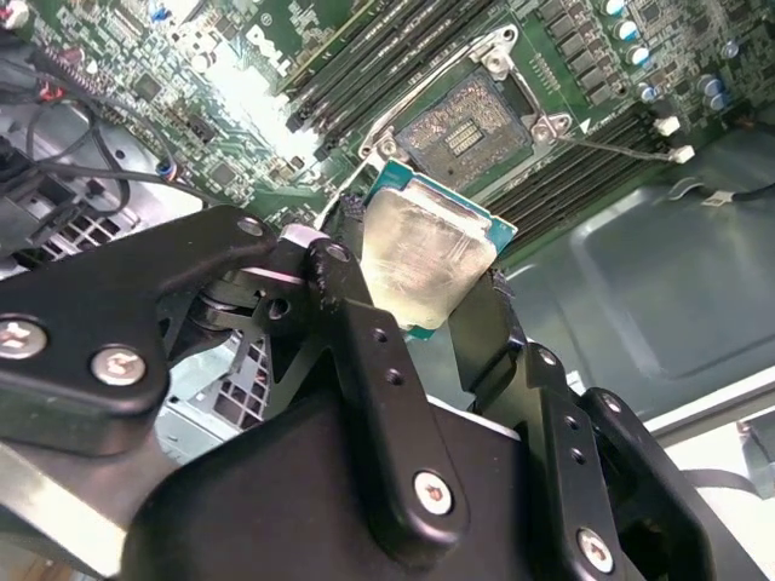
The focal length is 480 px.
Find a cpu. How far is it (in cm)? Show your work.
Location: (430, 262)
Edge pixels: (362, 221), (472, 286)
Apparent size = sqrt((472 - 362)^2 + (286 - 221)^2) = 128 px
Physical size: about 4.0 cm
Depth = focal length * physical size / apparent size = 480 * 4.0 / 128 = 15.0 cm
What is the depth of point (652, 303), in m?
0.229
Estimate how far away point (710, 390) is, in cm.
17.4
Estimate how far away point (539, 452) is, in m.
0.085
